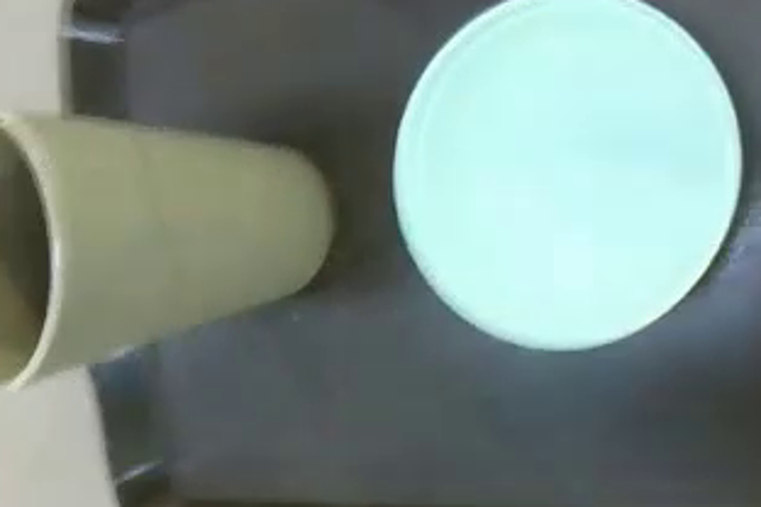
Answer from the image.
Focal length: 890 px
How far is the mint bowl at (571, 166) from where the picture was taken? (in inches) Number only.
12.6

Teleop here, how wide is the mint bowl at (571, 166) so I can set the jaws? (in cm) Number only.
11.3

